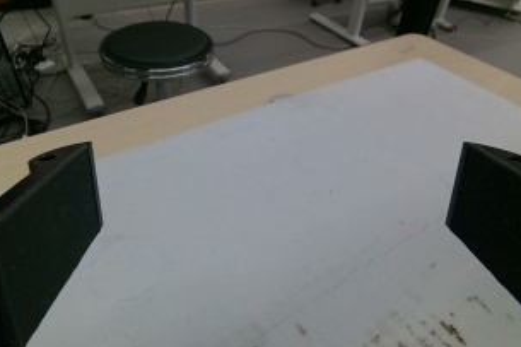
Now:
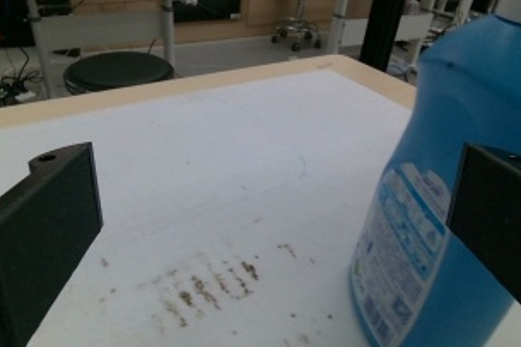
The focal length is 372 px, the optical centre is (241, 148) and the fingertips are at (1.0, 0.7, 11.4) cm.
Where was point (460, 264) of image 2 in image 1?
out of view
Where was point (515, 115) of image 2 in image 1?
out of view
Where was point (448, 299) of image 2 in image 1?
out of view
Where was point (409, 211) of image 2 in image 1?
out of view
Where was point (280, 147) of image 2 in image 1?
[416, 167]
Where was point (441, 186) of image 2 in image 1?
out of view
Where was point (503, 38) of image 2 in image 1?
out of view
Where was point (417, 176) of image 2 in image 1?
out of view
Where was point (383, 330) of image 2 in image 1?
out of view
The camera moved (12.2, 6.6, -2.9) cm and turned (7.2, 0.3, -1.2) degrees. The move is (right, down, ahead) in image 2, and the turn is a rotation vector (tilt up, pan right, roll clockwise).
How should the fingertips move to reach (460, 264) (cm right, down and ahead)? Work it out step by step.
Match in image 1: out of view, so can't triangulate
Estimated depth ≈ 14.5 cm
Right of the camera = (x − centre x) × depth ÷ focal length = (460 − 241) × 14.5 ÷ 372 = 8.5 cm
Down from the camera = (y − centre y) × depth ÷ focal length = (264 − 148) × 14.5 ÷ 372 = 4.5 cm
Offset = (right, down, depth) − fingertips = (8.5, 4.5, 14.5) − (1.0, 0.7, 11.4) = (7.5, 3.8, 3.1) cm
If I closed now, would that point be between the fingertips? no
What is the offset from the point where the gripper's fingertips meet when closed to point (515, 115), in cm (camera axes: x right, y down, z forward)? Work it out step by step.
Match in image 1: out of view, so can't triangulate
Estimated depth ≈ 12.0 cm
Right of the camera = (x − centre x) × depth ÷ focal length = (515 − 241) × 12.0 ÷ 372 = 8.8 cm
Down from the camera = (y − centre y) × depth ÷ focal length = (115 − 148) × 12.0 ÷ 372 = -1.1 cm
Offset = (right, down, depth) − fingertips = (8.8, -1.1, 12.0) − (1.0, 0.7, 11.4) = (7.8, -1.8, 0.6) cm
If I closed now, would that point be between the fingertips? no
